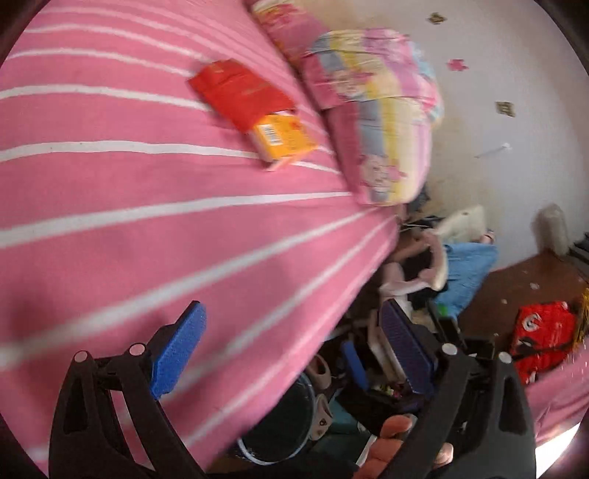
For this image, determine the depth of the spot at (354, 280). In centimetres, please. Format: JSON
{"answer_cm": 45.8}
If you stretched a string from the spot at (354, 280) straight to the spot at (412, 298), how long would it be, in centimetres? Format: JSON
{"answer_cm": 68.2}
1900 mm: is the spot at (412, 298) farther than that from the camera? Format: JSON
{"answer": false}
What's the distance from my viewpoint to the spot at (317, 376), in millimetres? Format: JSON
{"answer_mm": 926}
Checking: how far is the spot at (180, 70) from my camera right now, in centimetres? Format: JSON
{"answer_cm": 21.1}
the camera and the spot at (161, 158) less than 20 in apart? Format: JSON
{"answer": true}
